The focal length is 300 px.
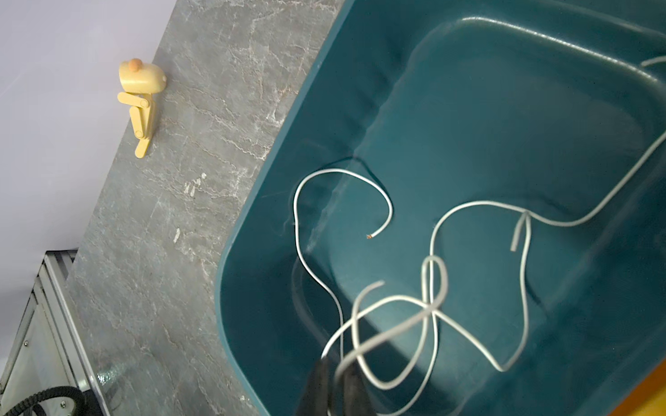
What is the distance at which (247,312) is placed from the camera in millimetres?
192

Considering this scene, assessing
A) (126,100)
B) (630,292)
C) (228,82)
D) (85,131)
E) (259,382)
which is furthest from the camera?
(85,131)

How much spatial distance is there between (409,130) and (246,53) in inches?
6.96

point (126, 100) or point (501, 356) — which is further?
point (126, 100)

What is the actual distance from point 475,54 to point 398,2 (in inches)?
2.06

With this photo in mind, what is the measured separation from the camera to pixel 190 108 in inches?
12.37

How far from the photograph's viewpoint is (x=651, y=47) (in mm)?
125

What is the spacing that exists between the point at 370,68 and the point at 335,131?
3.9cm

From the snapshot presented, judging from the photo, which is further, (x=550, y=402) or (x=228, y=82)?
(x=228, y=82)

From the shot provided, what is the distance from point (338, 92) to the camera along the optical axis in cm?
17.0

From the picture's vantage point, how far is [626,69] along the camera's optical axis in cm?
13.6

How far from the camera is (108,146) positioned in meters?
0.415

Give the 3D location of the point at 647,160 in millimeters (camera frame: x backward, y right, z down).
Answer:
(-133, 139, -20)

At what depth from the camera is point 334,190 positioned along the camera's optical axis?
0.692 ft

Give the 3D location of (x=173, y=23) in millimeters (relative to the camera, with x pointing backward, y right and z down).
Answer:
(-339, -180, -195)

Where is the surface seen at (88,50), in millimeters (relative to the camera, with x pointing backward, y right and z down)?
(-353, -287, -173)

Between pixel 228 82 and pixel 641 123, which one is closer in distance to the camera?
pixel 641 123

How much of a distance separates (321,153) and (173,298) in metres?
0.235

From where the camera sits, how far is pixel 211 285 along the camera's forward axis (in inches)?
11.21

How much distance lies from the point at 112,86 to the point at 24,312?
392 millimetres

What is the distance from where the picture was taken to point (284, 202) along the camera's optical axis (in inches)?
7.49

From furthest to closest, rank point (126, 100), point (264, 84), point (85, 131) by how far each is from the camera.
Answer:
point (85, 131)
point (126, 100)
point (264, 84)

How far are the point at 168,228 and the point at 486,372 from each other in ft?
1.021
